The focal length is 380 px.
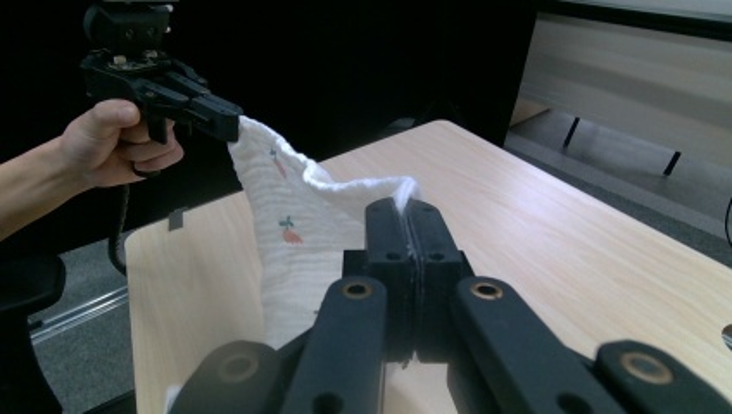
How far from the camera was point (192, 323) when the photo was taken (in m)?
0.416

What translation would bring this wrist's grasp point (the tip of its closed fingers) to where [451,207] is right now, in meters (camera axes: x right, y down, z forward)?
(0.116, -0.008, 0.425)

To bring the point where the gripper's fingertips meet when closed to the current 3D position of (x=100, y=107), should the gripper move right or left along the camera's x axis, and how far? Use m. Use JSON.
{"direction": "left", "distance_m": 0.202}

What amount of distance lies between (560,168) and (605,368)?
1857 mm

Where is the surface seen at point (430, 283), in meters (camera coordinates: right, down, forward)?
(0.014, 0.016, 0.078)

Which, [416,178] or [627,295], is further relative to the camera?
[416,178]

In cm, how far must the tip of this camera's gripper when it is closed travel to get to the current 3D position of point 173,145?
29.1

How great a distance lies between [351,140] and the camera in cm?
142.8

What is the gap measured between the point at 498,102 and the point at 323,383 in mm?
1344

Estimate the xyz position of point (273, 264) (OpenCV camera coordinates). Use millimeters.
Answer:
(-56, 35, 231)

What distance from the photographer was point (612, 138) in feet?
6.006

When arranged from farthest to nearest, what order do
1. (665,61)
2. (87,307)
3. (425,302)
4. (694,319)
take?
(87,307)
(665,61)
(694,319)
(425,302)

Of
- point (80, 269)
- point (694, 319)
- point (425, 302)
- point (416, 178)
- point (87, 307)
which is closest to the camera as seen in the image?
point (425, 302)

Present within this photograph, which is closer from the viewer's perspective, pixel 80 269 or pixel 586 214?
pixel 586 214

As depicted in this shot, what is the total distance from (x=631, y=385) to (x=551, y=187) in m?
0.555

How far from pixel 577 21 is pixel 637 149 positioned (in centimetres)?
99.1

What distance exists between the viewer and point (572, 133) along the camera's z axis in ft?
6.055

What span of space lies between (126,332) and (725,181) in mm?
2316

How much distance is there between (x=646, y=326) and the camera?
36.5 cm

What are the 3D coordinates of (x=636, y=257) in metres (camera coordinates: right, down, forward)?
(0.316, 0.058, 0.433)

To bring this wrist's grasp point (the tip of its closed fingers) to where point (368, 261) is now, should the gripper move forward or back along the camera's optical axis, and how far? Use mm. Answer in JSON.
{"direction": "back", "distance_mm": 33}

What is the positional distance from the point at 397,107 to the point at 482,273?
3.616ft

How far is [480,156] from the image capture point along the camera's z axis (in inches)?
24.87

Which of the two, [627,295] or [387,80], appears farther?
[387,80]

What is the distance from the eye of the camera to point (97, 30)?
0.279 m

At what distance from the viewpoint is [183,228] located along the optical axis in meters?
0.552

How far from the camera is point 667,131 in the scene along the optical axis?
1.013m
